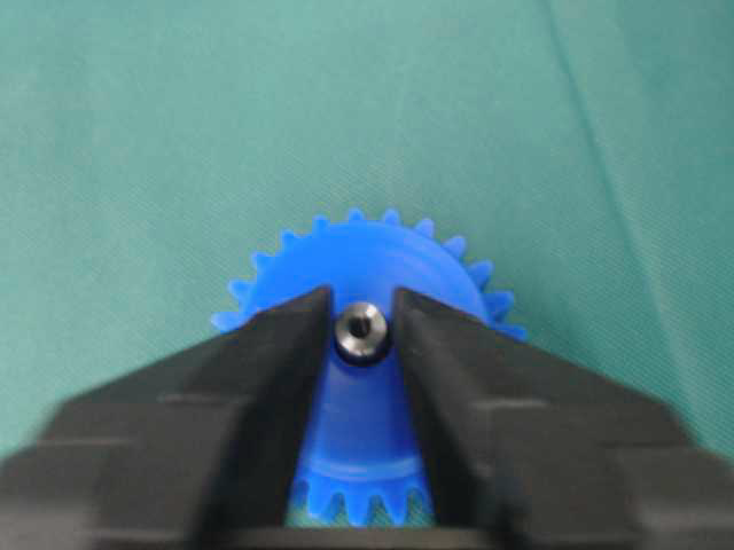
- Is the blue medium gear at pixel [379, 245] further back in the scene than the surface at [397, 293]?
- Yes
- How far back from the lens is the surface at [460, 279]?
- 6.9 inches
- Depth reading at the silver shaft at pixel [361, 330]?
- 6.1 inches
